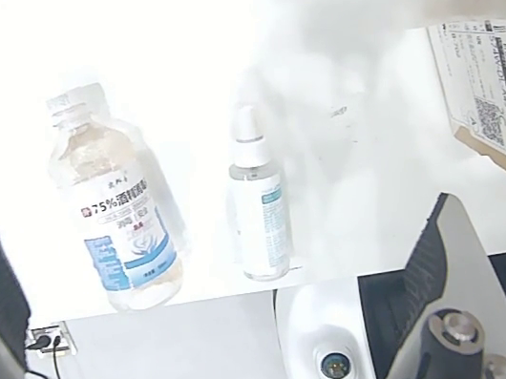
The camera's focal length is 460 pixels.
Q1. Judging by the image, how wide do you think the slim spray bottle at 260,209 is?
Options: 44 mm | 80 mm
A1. 44 mm

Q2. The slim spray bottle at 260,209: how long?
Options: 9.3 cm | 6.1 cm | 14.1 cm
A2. 14.1 cm

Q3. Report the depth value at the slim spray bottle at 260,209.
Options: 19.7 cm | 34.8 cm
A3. 34.8 cm

